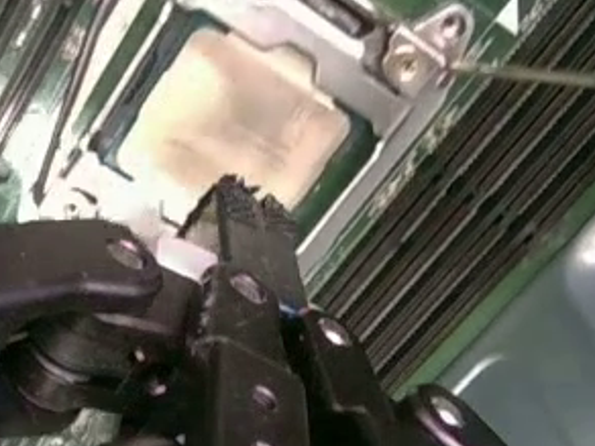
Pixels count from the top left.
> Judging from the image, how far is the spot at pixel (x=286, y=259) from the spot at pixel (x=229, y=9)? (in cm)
That's roughly 6cm.
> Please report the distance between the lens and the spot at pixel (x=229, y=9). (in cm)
Roughly 17cm from the viewpoint.
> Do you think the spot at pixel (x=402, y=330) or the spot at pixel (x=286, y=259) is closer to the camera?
It looks like the spot at pixel (x=286, y=259) is nearer.
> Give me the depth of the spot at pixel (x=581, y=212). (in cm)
Roughly 22cm from the viewpoint.
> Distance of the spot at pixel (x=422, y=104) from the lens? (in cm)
The spot at pixel (x=422, y=104) sits about 20cm away.
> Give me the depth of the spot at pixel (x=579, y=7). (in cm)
Looks like 19cm.
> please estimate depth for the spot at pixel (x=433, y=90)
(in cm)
Estimated at 19cm.
